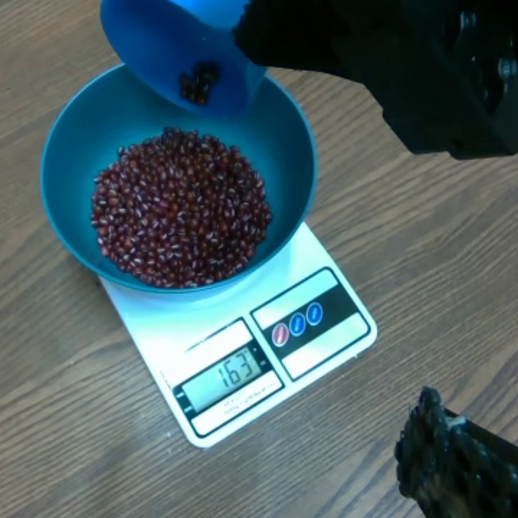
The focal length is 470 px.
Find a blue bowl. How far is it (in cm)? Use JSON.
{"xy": [117, 114], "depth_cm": 32.7}
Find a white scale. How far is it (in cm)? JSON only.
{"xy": [241, 343], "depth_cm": 32.4}
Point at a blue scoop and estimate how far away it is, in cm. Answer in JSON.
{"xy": [167, 35], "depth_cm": 23.2}
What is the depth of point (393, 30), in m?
0.09
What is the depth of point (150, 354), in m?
0.32
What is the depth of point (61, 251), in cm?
37.6
